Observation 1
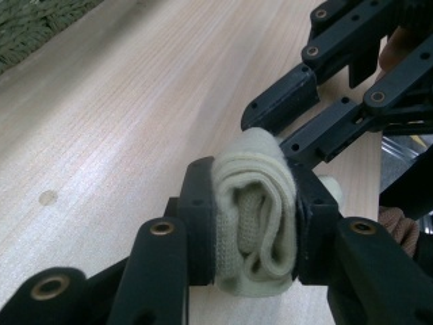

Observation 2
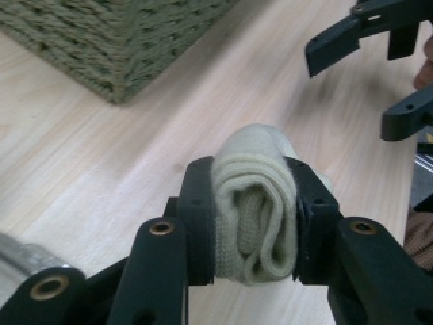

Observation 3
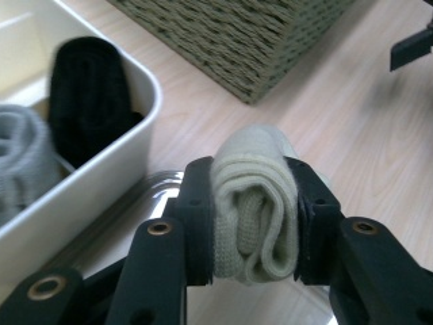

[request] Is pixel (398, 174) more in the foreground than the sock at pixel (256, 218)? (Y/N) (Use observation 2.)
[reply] N
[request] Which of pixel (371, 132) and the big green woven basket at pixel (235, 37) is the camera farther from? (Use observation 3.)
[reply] Pixel (371, 132) is deeper.
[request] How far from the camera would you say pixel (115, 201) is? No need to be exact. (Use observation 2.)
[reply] Approximately 152 millimeters.
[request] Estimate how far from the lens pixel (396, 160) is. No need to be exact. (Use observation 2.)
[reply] 230 millimeters or so.
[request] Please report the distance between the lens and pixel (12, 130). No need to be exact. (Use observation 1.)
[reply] Its depth is about 118 millimeters.
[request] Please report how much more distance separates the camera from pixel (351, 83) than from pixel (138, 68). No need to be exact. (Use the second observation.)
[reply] Estimated 91 millimeters.
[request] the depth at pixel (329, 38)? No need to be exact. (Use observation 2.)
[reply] Close to 181 millimeters.
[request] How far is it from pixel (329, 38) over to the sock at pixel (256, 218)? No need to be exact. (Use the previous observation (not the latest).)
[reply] Straight line: 151 millimeters.
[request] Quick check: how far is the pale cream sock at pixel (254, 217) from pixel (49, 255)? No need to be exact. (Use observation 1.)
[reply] ~76 millimeters
